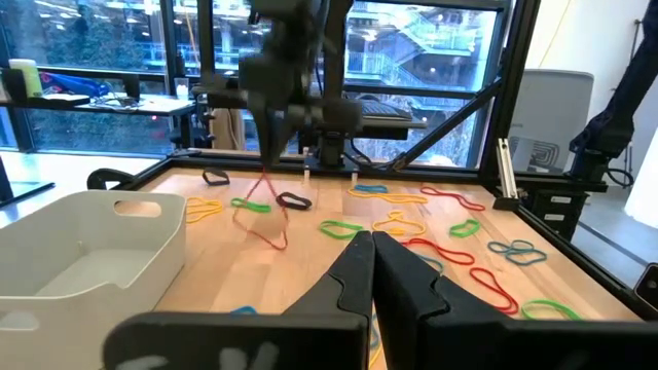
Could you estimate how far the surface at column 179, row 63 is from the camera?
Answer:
Approximately 2.637 m.
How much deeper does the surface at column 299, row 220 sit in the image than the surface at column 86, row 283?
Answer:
Approximately 0.178 m.
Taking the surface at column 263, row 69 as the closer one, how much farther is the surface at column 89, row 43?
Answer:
Approximately 2.292 m.
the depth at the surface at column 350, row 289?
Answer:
Approximately 0.067 m.
